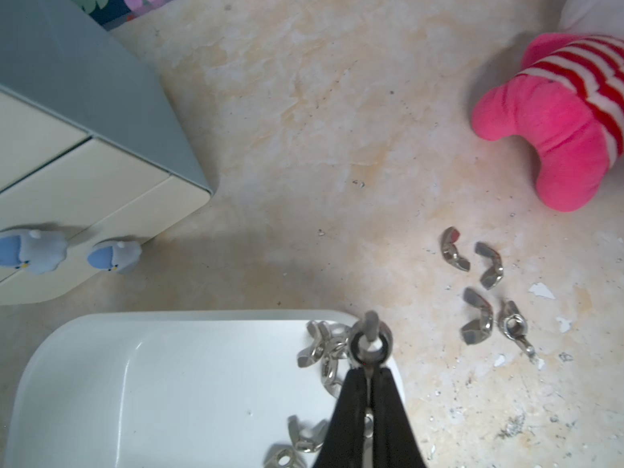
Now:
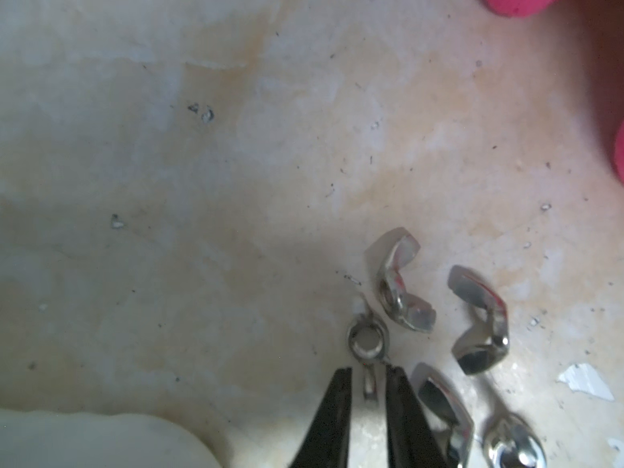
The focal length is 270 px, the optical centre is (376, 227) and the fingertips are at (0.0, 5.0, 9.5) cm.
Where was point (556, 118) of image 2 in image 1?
[512, 177]
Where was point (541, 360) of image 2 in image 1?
[519, 282]
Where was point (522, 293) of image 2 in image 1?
[507, 252]
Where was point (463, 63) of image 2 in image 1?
[470, 158]
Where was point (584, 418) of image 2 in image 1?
[543, 308]
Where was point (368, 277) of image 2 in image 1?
[438, 250]
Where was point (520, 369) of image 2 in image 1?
[511, 287]
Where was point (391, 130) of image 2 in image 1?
[442, 186]
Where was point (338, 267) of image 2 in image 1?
[424, 246]
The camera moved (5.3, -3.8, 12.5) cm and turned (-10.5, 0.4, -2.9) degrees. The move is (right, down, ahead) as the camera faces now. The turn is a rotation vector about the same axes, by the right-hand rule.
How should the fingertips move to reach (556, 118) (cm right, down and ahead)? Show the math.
In image 1: (512, 177)
Lens distortion: small
With the camera's turn undone = (512, 177) rotated by (10.5, -0.4, 2.9) degrees = (520, 131)
Shift in x = 520 - 556 = -36 px
Pixels from centre = 520 - 376 = 144 px
Depth = (focal length * move right - pixels from centre * move ahead) / shift = (270 * 5.3 - 144 * 12.5) / (-36) = (1431 - 1800) / (-36) = -369 / (-36) = 10.2 cm
Right of the camera ~ 6.8 cm
Down from the camera ~ -3.9 cm
Offset = (right, down, depth) - fingertips = (6.8, -3.9, 10.2) - (0.0, 5.0, 9.5) = (6.8, -8.9, 0.7) cm
Between the fingers? no
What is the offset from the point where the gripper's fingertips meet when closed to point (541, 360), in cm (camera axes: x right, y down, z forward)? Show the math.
In image 1: (519, 282)
Lens distortion: small
With the camera's turn undone = (519, 282) rotated by (10.5, -0.4, 2.9) degrees = (512, 239)
Shift in y = 239 - 360 = -121 px
Pixels from centre = 239 - 227 = 12 px
Depth = (focal length * move down - pixels from centre * move ahead) / shift = (270 * (-3.8) - 12 * 12.5) / (-121) = (-1026 - 150) / (-121) = -1176 / (-121) = 9.7 cm
Right of the camera ~ 6.0 cm
Down from the camera ~ 4.5 cm
Offset = (right, down, depth) - fingertips = (6.0, 4.5, 9.7) - (0.0, 5.0, 9.5) = (6.0, -0.5, 0.2) cm
Between the fingers? no
